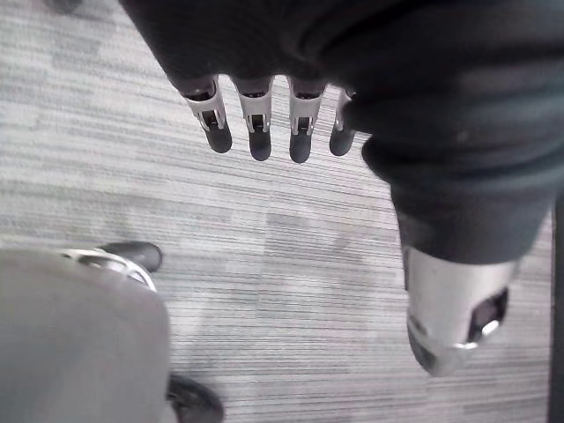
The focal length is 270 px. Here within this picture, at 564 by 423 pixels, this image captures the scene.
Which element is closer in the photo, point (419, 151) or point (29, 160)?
point (419, 151)

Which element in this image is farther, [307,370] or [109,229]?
[307,370]

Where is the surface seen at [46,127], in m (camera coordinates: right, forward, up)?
(-0.469, 0.513, 0.178)

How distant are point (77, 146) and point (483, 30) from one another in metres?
0.668

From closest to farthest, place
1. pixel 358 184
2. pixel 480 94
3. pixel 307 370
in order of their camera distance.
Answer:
pixel 480 94
pixel 307 370
pixel 358 184

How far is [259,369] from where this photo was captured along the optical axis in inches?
23.56

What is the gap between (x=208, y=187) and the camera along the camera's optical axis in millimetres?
589

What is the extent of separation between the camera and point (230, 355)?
1.911 feet

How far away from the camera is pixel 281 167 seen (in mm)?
641

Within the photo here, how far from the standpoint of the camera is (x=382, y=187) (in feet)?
2.377

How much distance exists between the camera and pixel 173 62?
0.081m

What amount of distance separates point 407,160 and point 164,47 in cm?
7.2

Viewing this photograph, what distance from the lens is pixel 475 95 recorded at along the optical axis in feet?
0.153

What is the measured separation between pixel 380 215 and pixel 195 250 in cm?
47.6

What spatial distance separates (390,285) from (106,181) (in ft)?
2.319

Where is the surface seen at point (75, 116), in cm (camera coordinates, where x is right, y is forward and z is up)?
(-42.3, 52.7, 20.4)

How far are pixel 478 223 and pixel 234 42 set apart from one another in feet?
0.242

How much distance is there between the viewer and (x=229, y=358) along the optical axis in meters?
0.581

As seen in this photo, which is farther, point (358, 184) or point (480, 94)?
point (358, 184)

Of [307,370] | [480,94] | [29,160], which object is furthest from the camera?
[307,370]

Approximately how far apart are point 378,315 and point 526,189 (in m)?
0.711

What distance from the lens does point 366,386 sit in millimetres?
667

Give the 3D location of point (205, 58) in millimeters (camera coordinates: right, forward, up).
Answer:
(-24, 77, 46)
